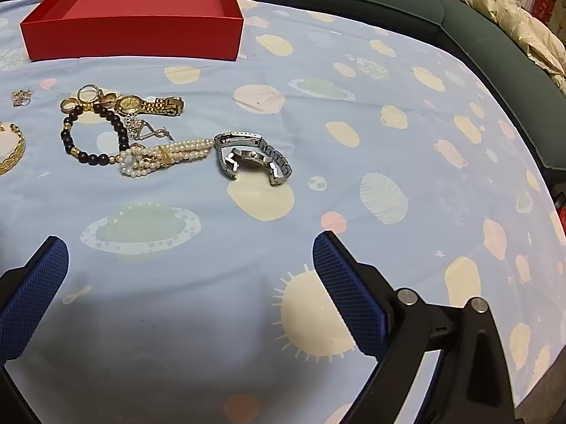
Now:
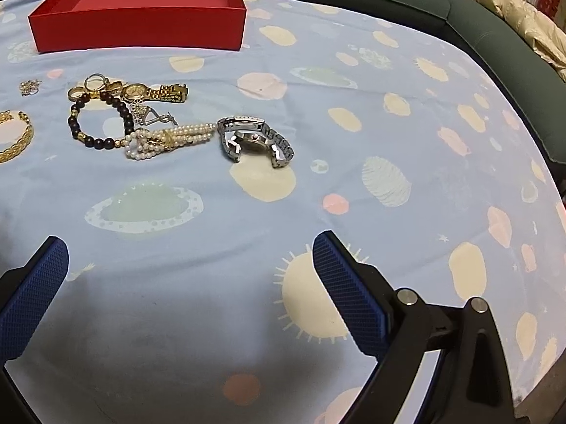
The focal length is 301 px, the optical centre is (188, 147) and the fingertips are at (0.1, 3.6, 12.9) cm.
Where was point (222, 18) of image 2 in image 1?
[218, 27]
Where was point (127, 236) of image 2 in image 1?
[124, 258]
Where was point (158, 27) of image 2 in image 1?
[153, 36]
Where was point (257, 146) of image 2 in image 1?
[255, 163]
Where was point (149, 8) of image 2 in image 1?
[144, 16]
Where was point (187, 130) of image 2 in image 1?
[184, 147]
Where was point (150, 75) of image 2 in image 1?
[145, 86]
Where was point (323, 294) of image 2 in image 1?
[322, 309]
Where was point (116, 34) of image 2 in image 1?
[110, 42]
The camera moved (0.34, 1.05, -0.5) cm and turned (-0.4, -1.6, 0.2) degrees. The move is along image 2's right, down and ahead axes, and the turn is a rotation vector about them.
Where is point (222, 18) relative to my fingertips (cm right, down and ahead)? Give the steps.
In image 1: (218, 27)
Lens distortion: small
Without the rotation = (218, 27) rotated by (0.4, 1.6, -0.2) degrees = (226, 24)
Shift in y = 24 - 18 = 6 px, too small to triangulate
Depth by eye: about 28.2 cm
Right of the camera: about 3.4 cm
Down from the camera: about -13.0 cm
Offset = (right, down, depth) - fingertips = (3.4, -13.0, 28.2) - (0.1, 3.6, 12.9) = (3.3, -16.6, 15.3) cm
Between the fingers? no
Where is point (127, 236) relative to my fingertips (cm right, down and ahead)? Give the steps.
In image 1: (124, 258)
Lens distortion: too large to triangulate
Depth by eye: about 17.1 cm
Right of the camera: about -3.6 cm
Down from the camera: about 5.3 cm
Offset = (right, down, depth) - fingertips = (-3.6, 5.3, 17.1) - (0.1, 3.6, 12.9) = (-3.7, 1.7, 4.2) cm
Between the fingers? no
